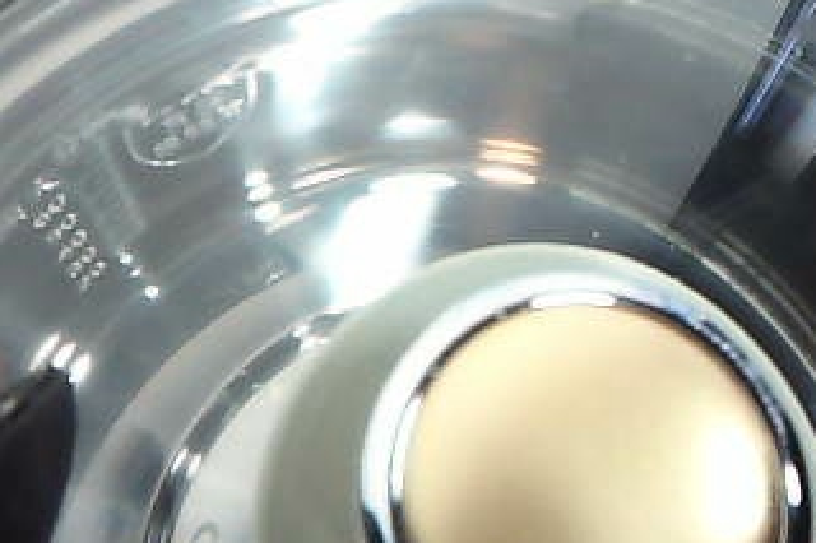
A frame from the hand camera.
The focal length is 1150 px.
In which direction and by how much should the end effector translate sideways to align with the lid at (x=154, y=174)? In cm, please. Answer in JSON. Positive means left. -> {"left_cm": 5.8}
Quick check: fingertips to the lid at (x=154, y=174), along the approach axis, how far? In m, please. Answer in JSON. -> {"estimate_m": 0.086}
